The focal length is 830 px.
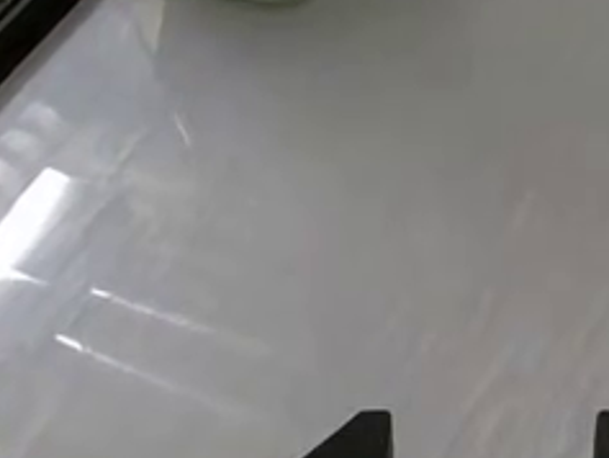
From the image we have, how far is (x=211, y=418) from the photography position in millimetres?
302

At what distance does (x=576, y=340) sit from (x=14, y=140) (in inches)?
12.02

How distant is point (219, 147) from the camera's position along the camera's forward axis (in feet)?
1.290

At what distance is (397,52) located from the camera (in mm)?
396

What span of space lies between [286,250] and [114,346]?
0.077 m

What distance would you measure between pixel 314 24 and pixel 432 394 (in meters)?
0.223

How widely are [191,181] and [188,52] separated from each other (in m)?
0.093

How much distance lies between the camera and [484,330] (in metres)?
0.286

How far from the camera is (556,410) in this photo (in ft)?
0.846

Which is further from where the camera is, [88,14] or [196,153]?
[88,14]

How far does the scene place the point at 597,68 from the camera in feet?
1.142

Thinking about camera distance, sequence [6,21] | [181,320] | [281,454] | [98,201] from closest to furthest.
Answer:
[281,454] < [181,320] < [98,201] < [6,21]

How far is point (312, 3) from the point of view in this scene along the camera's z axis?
44.2 centimetres

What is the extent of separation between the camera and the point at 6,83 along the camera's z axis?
0.484 metres

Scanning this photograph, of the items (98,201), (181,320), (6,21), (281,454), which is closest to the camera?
(281,454)

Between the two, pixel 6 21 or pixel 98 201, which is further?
pixel 6 21

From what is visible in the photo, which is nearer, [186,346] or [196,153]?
[186,346]

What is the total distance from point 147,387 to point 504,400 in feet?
0.444

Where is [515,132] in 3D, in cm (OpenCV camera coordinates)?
(8.7, -4.0, 34.0)

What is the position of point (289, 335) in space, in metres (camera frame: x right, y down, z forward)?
(-0.005, 0.040, 0.313)

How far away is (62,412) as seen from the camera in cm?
32.5

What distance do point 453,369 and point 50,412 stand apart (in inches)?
6.14

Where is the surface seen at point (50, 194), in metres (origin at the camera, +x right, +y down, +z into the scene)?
(-0.116, -0.015, 0.412)
